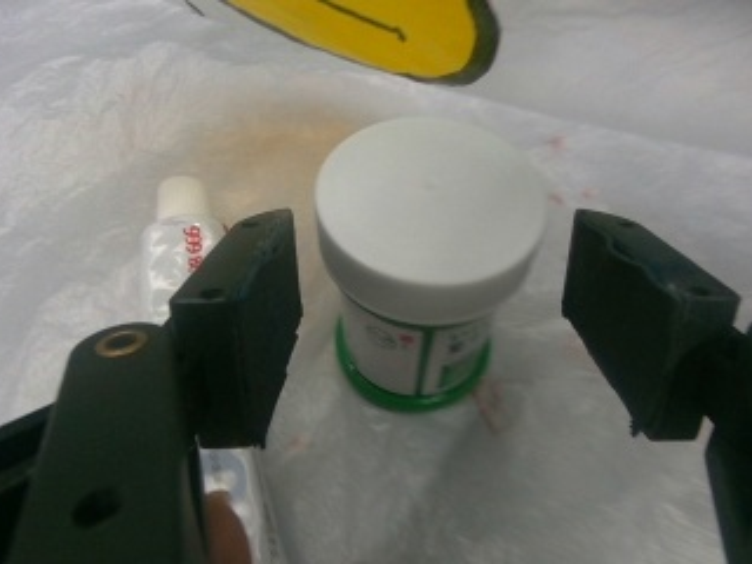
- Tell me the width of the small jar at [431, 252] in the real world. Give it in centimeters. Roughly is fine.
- 3 cm
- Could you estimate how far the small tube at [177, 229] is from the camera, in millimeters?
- 124 mm
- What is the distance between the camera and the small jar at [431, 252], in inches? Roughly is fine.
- 3 in
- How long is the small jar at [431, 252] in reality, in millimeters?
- 63 mm
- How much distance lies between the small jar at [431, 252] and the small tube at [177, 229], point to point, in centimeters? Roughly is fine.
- 7 cm
